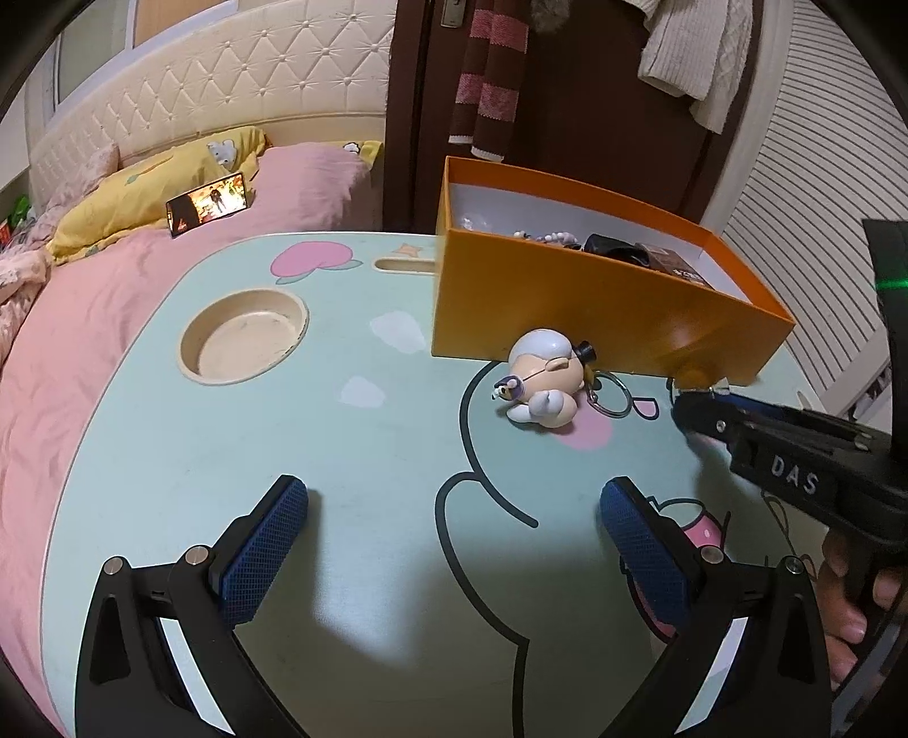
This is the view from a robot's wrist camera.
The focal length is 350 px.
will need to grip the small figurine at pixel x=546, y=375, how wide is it 3.0 centimetres
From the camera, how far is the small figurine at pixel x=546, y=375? 13.5 centimetres
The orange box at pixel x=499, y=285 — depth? 13.6 centimetres
